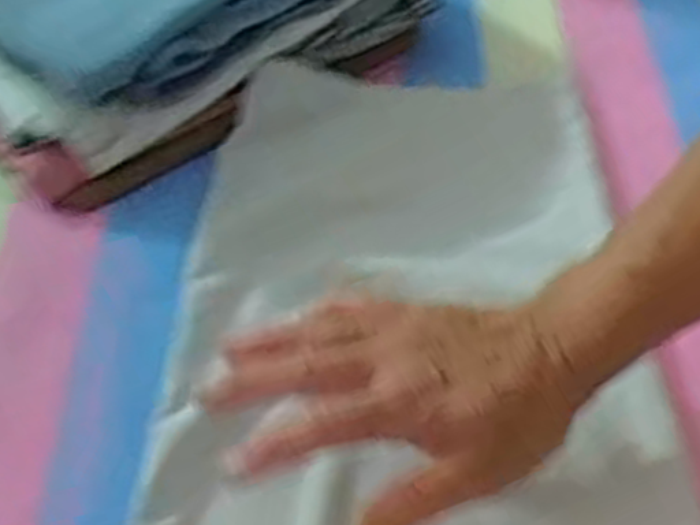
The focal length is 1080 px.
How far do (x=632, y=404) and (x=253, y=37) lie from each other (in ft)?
0.97

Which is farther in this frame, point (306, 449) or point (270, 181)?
point (270, 181)

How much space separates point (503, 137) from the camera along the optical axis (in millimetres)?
637

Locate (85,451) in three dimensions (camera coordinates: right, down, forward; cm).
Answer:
(-11.7, 8.4, 50.2)

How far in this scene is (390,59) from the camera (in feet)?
2.17

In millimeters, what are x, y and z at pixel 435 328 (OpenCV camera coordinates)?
(35, 27, 434)

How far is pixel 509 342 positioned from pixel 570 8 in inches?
13.52

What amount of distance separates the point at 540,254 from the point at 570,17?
0.20 m

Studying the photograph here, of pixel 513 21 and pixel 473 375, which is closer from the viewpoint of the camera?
pixel 473 375

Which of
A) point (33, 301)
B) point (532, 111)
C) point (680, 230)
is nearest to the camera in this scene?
point (680, 230)

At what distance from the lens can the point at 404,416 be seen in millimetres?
413

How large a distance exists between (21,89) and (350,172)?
0.18 m

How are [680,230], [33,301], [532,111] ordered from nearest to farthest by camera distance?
1. [680,230]
2. [33,301]
3. [532,111]

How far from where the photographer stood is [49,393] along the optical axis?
20.72 inches

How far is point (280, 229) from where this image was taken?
1.906ft

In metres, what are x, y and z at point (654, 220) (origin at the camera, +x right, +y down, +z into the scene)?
(0.115, -0.016, 0.397)

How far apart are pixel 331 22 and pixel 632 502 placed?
1.096 ft

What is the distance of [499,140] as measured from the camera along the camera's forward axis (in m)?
0.64

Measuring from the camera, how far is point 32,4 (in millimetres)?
625

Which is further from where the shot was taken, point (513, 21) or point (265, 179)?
point (513, 21)

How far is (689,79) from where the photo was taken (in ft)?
2.22

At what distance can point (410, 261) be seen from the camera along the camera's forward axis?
56.0 cm

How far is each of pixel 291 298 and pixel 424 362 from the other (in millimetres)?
132
